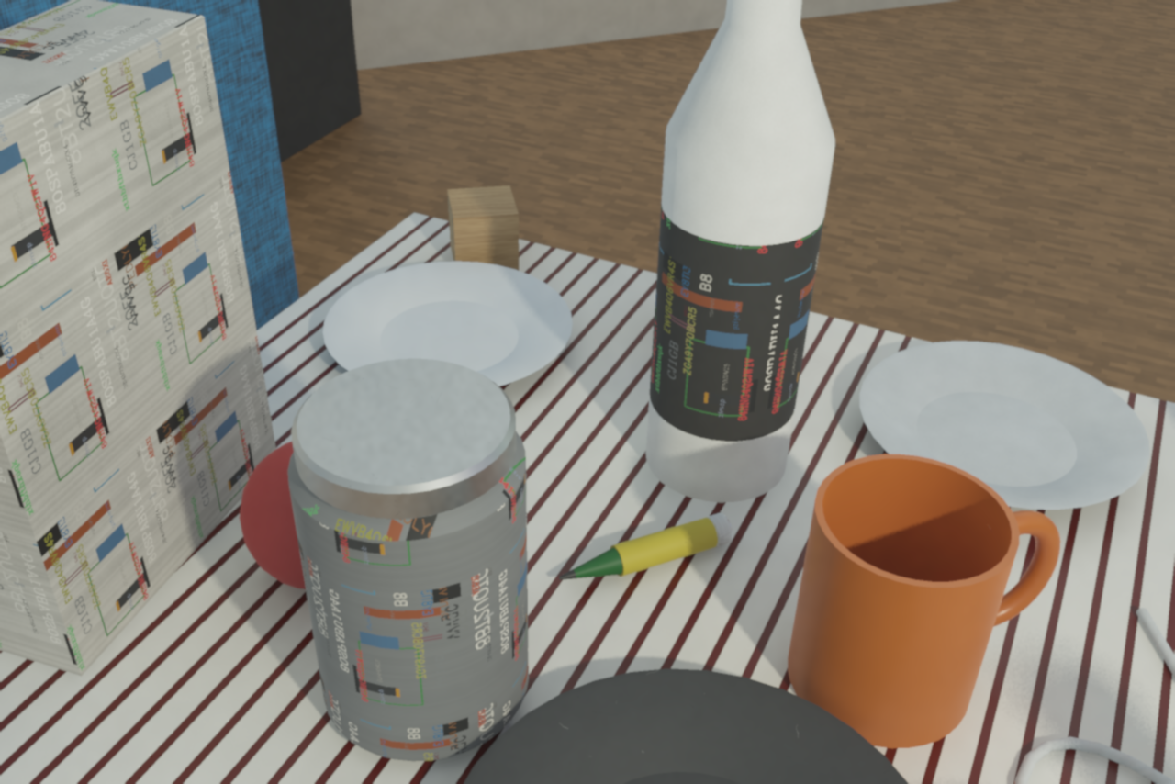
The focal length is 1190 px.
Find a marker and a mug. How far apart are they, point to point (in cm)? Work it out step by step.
Marker: at (656, 548), depth ≈ 56.5 cm
Mug: at (900, 627), depth ≈ 45.0 cm
Difference in the image plane ≈ 8.7 cm
Depth difference = 56.5 - 45.0 = 11.5 cm
Total distance = √(difference in the image plane² + depth difference²) = √(8.7² + 11.5²) = 14.4 cm
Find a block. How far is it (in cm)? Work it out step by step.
Location: (484, 226)
Opposite edges: (482, 188), (486, 263)
Size in pixels = √((486 - 482)² + (263 - 188)²) = 75 px
True size ≈ 5.2 cm
Distance = focal length × true size / size in pixels = 1190 × 5.2 / 75 = 82.5 cm
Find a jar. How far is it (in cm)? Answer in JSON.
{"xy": [414, 554], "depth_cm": 40.8}
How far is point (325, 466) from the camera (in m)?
0.404
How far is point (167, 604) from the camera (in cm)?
54.7
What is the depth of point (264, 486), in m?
0.524
